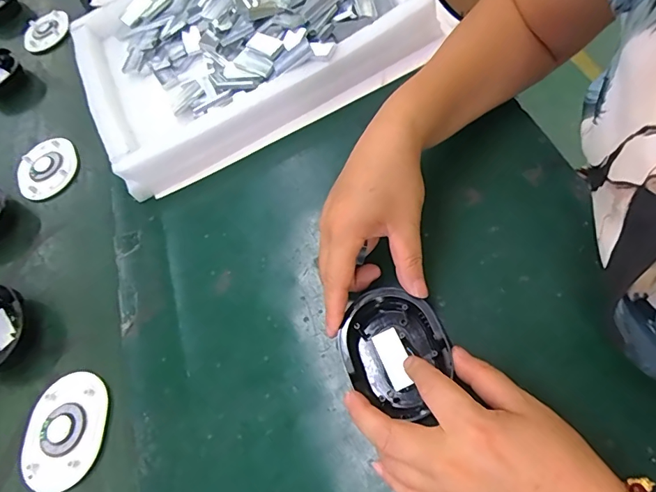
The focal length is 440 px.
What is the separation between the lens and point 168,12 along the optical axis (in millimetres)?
534

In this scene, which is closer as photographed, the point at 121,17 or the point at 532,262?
the point at 532,262

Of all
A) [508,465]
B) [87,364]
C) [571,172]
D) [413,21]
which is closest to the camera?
[508,465]

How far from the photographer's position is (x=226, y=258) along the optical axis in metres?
0.405

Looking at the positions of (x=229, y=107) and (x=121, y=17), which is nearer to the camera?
(x=229, y=107)

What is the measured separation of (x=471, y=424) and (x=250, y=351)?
0.184 m

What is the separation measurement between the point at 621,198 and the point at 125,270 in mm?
394

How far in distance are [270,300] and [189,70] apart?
301mm

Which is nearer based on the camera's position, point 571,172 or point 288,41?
point 571,172

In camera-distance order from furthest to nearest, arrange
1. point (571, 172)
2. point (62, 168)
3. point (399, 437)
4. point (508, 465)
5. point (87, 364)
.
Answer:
point (62, 168)
point (87, 364)
point (571, 172)
point (399, 437)
point (508, 465)

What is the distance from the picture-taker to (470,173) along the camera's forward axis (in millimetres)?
378

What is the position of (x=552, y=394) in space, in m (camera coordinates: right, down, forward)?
(0.146, 0.097, 0.282)

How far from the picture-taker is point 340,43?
429 millimetres

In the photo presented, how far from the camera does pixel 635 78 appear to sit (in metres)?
0.209

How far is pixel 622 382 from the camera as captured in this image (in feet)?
0.913

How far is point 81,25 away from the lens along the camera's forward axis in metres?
0.541

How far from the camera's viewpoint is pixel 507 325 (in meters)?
0.315

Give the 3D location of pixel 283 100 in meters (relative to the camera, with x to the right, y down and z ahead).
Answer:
(-0.044, -0.144, 0.435)

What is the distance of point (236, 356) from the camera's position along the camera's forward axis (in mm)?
358

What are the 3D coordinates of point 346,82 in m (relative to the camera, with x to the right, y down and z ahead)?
(0.019, -0.168, 0.449)

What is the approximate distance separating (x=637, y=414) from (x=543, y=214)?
153mm

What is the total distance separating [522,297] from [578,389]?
7.1cm
